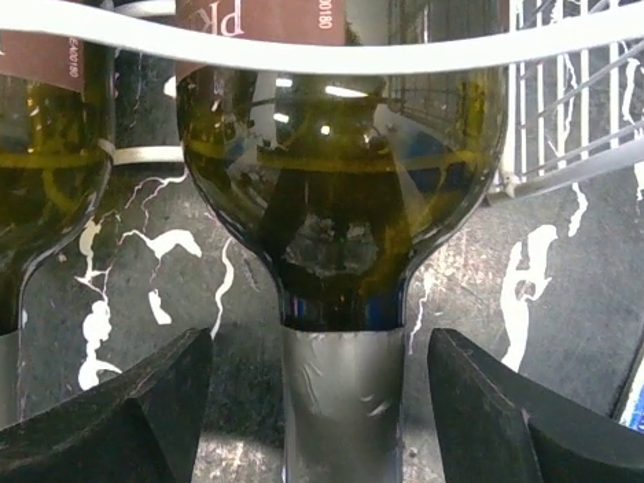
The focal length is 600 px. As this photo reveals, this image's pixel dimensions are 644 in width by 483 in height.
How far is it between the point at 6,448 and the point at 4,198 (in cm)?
6.6

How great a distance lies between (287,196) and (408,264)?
1.20 inches

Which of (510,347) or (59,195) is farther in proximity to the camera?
(510,347)

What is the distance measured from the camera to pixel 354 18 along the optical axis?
0.345ft

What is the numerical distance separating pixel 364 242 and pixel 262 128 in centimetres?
2.9

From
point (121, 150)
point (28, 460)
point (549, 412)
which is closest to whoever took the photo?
point (28, 460)

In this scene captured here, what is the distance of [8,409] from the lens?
13.7 centimetres

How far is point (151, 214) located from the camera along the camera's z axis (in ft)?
0.60

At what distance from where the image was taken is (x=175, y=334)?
7.14 inches

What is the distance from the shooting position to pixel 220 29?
4.33 inches

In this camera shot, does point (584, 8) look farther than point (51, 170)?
Yes

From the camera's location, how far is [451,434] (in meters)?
0.12

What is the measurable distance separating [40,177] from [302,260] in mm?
58

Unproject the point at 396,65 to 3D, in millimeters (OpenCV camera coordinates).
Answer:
(9, -22, 76)

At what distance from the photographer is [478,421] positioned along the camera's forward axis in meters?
0.10

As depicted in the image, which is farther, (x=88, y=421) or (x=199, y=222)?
(x=199, y=222)

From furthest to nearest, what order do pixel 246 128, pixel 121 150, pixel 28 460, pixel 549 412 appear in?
pixel 121 150 → pixel 246 128 → pixel 549 412 → pixel 28 460

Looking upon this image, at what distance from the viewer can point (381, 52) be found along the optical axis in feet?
0.25

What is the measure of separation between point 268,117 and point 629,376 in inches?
5.59

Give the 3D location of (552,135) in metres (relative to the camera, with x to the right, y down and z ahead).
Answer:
(0.071, -0.032, 0.182)

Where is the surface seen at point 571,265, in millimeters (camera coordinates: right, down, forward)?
(77, 7, 182)

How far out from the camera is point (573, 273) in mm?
182

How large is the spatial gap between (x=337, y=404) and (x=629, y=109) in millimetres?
132
